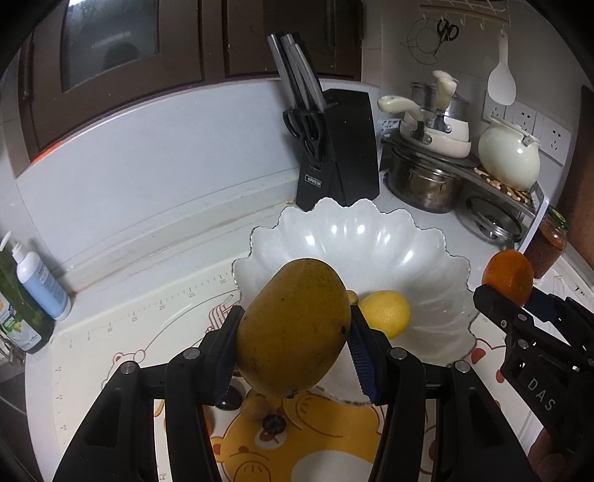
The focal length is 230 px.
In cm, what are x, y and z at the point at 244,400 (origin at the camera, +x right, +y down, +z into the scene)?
(-4.6, 14.0, 17.8)

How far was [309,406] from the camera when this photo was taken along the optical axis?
0.622 ft

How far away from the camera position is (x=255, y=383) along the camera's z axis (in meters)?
0.081

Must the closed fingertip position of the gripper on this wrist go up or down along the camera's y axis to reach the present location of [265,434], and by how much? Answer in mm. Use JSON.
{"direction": "down", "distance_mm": 141}

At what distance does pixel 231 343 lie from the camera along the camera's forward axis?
88mm

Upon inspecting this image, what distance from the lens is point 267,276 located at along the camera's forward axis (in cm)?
28.1

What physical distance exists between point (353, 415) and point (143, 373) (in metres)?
0.202

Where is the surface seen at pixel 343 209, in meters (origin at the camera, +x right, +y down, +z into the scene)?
(0.075, -0.065, 0.337)

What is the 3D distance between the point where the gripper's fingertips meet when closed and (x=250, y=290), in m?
0.121

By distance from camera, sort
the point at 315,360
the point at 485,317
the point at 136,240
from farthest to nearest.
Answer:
the point at 136,240 → the point at 485,317 → the point at 315,360

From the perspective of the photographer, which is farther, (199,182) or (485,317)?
(199,182)

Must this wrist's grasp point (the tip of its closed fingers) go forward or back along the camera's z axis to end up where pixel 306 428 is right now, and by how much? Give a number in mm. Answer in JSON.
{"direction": "forward", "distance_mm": 41}

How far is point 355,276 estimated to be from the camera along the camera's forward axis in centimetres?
31.4

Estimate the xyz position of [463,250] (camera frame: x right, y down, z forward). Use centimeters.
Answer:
(32.9, -0.3, 35.5)

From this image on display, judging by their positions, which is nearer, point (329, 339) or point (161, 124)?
point (329, 339)

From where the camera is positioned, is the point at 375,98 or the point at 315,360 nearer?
the point at 315,360

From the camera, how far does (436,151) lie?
36.8cm

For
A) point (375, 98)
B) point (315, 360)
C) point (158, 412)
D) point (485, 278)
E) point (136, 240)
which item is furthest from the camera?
point (375, 98)

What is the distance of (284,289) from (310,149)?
0.317 m

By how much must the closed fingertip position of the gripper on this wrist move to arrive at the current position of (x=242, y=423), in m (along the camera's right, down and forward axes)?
(-0.051, 0.135, 0.044)

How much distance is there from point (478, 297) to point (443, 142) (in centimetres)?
38.2

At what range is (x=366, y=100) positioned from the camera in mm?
299

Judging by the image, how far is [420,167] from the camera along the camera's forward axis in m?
0.399

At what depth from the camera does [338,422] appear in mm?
175

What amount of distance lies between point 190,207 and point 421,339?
1.328ft

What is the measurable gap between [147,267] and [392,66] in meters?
0.710

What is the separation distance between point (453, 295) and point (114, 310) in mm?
483
